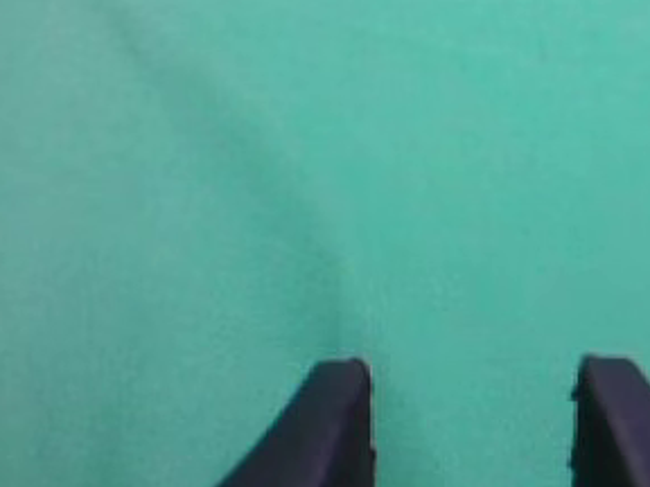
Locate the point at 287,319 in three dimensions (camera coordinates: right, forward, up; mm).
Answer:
(-10, 298, -20)

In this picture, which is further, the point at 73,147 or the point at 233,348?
the point at 73,147

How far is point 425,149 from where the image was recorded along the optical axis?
0.348 meters

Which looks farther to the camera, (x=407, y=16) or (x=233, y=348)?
(x=407, y=16)

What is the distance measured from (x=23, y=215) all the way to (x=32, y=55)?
0.076 meters

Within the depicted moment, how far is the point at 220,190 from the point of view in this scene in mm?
335

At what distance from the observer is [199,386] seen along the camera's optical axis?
284mm

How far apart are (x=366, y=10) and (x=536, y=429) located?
18.9 centimetres

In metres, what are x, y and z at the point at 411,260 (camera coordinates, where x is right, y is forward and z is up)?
(0.024, 0.313, -0.005)

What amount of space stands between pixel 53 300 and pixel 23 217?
0.111 feet

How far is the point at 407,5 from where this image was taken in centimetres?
40.4

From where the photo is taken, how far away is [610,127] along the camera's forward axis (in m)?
0.354

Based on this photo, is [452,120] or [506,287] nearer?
[506,287]

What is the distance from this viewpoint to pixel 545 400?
27.7 cm

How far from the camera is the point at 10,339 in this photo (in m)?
0.296

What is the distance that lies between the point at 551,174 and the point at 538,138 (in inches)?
0.68

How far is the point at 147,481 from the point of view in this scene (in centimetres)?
26.4

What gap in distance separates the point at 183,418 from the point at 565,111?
0.164 meters

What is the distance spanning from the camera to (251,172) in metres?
0.340

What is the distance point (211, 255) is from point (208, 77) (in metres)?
0.082

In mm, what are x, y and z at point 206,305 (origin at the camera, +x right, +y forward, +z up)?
(-31, 303, -16)
